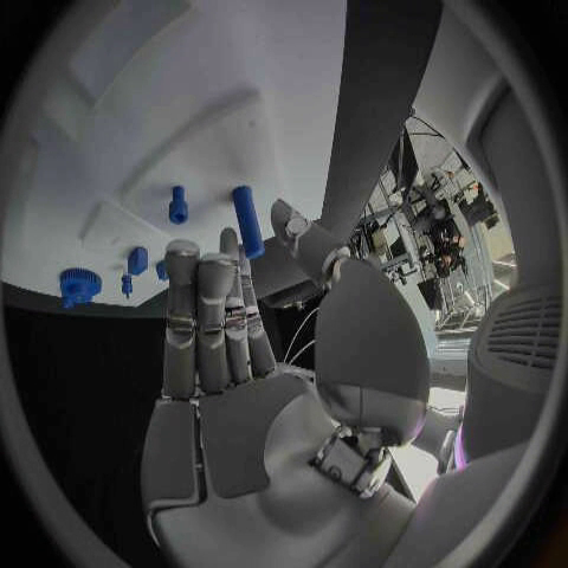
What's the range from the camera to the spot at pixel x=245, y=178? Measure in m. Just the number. 0.114
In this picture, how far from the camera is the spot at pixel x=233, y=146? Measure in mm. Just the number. 86
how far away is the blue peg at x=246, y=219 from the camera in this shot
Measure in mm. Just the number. 112
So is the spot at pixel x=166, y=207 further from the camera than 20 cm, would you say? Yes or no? No.
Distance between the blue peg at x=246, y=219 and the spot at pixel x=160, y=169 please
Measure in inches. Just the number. 2.7
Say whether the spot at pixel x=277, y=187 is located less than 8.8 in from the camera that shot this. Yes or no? Yes.
